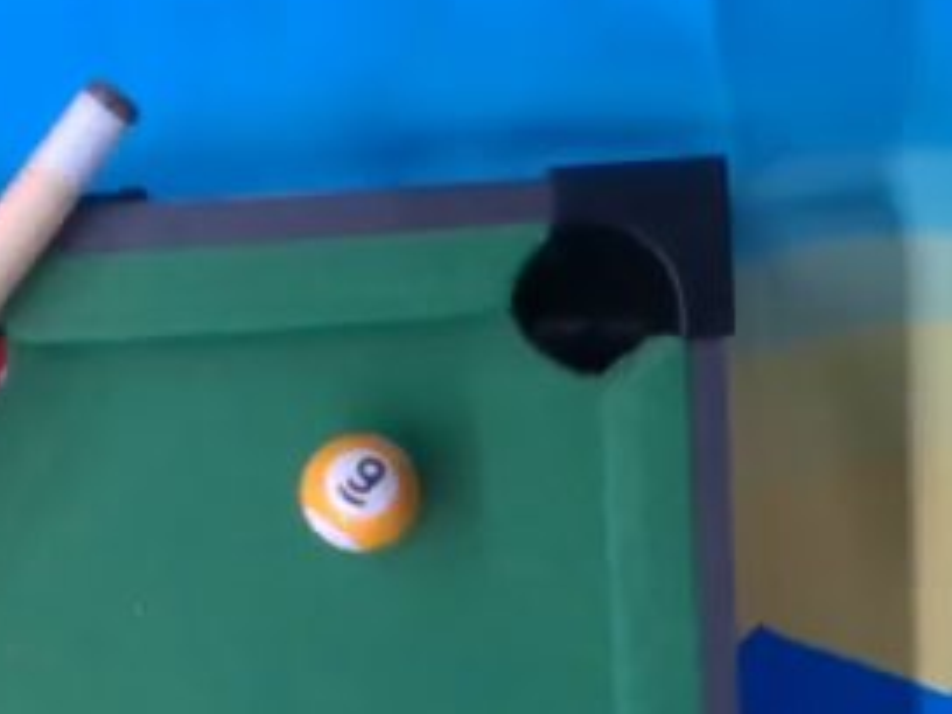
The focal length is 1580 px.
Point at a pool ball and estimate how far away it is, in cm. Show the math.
Pixel: (355, 491)
Opposite edges: (302, 493), (418, 493)
Size in the image = 418 - 302 = 116 px
Actual size ~ 2.4 cm
Distance from the camera = focal length * actual size / size in the image = 1580 * 2.4 / 116 = 32.7 cm
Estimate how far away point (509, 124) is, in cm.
40.0
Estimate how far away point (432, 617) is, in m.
0.365
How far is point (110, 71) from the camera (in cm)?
38.8
